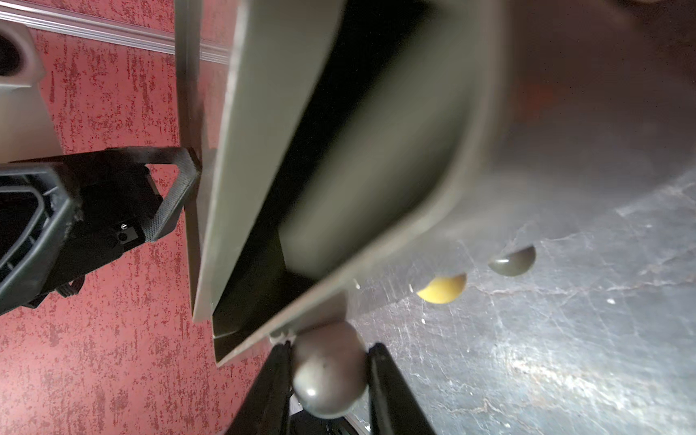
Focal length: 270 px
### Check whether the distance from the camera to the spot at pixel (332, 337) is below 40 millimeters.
No

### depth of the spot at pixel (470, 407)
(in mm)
Maybe 263 millimeters.

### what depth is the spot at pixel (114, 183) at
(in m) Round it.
Somewhere near 0.18 meters.

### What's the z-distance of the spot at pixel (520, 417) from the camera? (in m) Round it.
Somewhere near 0.23 meters.

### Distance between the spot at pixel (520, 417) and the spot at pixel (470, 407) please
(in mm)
Straight line: 44 millimeters.

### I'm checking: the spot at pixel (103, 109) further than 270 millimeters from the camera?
Yes

